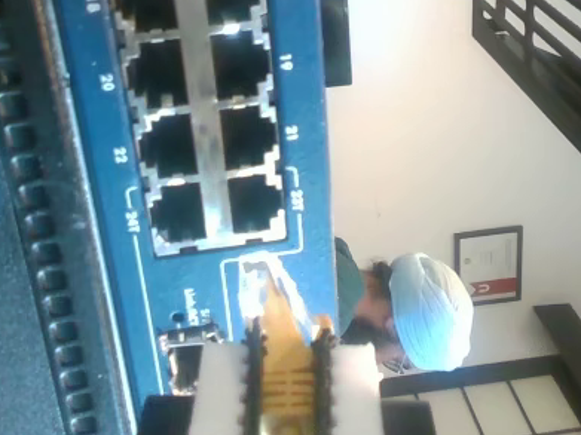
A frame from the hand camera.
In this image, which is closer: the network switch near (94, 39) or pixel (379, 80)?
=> The network switch near (94, 39)
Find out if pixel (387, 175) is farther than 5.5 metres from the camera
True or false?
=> False
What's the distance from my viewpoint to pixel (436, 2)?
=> About 2.80 metres
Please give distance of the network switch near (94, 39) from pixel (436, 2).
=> About 2.77 metres
